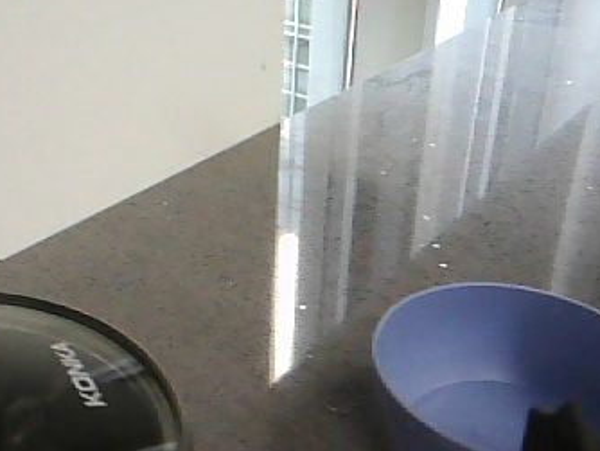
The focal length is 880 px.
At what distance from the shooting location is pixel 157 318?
22.63 inches

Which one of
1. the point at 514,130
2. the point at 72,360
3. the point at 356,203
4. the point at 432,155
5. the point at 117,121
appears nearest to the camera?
the point at 72,360

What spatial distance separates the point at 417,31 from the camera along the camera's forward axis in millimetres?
1712

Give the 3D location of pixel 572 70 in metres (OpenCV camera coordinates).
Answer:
(0.332, -0.189, 1.084)

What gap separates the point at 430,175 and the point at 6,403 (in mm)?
578

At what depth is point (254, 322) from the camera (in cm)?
57.9

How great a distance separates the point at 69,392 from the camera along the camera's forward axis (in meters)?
0.272

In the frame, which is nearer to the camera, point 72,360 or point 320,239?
point 72,360

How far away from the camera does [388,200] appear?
74.5 cm

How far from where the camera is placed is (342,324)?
582mm

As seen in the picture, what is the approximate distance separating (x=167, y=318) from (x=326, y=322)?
0.103 metres

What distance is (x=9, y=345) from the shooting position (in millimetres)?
290

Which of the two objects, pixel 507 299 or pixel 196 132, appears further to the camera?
pixel 196 132

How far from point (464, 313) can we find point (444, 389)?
4.4cm

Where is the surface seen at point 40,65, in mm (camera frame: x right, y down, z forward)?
(-174, -107, 592)

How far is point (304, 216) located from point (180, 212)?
0.099 m

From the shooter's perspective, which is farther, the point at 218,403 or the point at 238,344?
the point at 238,344

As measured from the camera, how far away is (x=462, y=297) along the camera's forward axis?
0.499 m

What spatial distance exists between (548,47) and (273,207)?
60.6 cm

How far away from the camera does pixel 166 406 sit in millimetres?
272

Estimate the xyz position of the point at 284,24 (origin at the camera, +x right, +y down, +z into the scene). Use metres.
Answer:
(-0.014, -0.189, 0.829)

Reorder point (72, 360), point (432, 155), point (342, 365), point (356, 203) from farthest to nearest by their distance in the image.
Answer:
point (432, 155)
point (356, 203)
point (342, 365)
point (72, 360)

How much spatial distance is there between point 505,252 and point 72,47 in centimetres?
35.3
